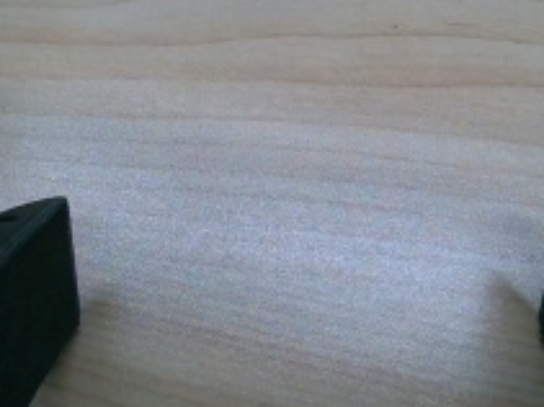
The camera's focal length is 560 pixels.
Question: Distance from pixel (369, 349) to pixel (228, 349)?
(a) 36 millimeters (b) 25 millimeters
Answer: b

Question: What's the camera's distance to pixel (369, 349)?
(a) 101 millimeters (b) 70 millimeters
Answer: a

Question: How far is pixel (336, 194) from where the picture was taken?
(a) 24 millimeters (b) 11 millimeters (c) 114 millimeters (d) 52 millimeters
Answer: c

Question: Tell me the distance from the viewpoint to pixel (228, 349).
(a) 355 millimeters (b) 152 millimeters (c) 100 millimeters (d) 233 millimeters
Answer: c

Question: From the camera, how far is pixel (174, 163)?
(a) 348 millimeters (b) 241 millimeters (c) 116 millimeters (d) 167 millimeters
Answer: c

